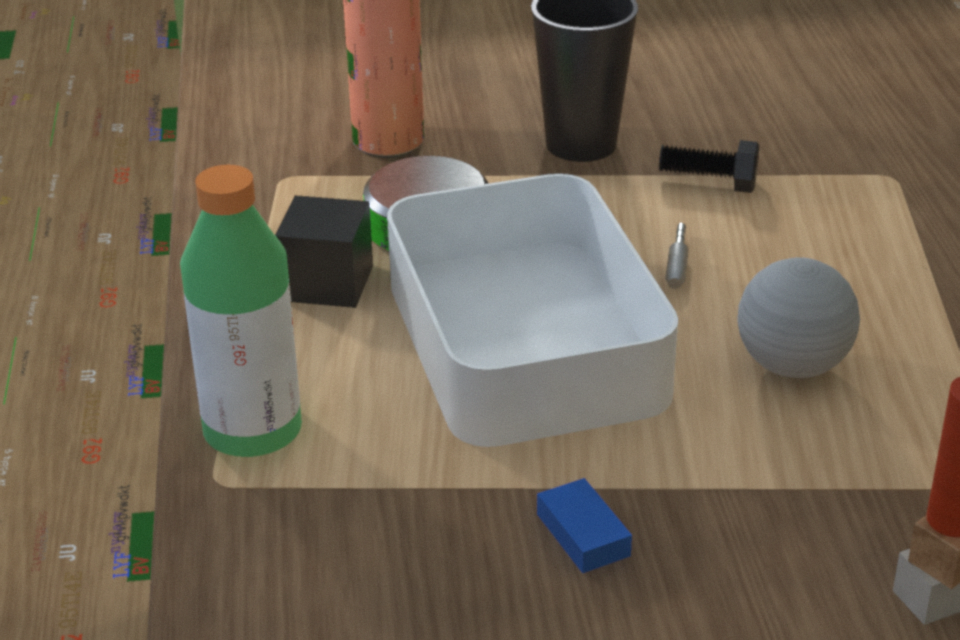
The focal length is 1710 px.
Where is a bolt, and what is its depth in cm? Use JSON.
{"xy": [715, 163], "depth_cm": 119.1}
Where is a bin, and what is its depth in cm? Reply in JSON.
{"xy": [527, 305], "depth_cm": 108.1}
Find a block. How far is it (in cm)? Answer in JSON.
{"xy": [327, 249], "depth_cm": 106.4}
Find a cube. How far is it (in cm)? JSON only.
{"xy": [935, 554], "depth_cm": 83.5}
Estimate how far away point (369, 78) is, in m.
1.203
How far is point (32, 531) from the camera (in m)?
1.969
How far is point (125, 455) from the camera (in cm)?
207.9
